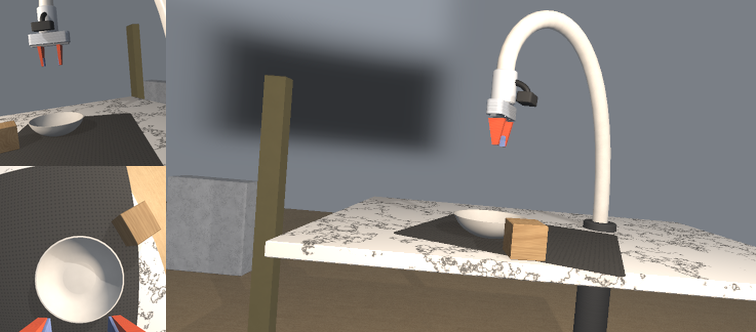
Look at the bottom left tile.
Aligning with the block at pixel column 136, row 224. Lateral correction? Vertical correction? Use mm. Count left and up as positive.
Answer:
(-105, 101)
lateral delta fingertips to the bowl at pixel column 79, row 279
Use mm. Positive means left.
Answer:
-4
